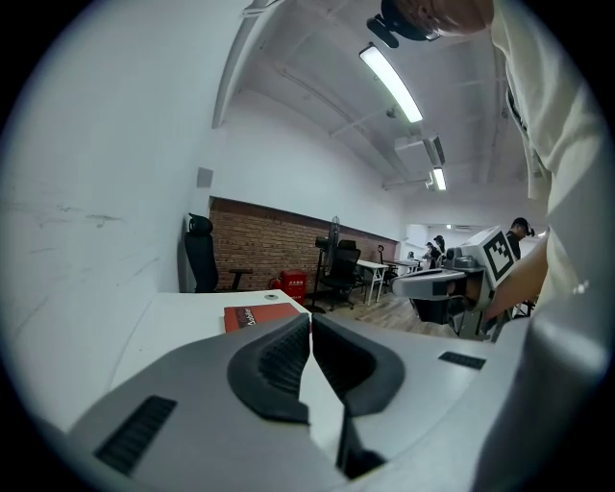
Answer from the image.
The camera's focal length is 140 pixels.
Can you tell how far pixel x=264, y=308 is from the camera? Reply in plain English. Pixel x=264, y=308 has a depth from the camera of 471 mm.
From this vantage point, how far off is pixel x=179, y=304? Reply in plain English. The camera sees pixel x=179, y=304 at a depth of 404 mm.
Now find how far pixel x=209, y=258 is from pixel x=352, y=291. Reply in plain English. Measured point to point, pixel x=352, y=291 and pixel x=209, y=258 are 2702 mm apart.
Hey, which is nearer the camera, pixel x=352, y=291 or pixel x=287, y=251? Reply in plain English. Out of pixel x=352, y=291 and pixel x=287, y=251, closest to the camera is pixel x=287, y=251.
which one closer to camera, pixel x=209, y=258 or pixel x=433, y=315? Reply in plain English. Of pixel x=209, y=258 and pixel x=433, y=315, the shallower in depth is pixel x=433, y=315.
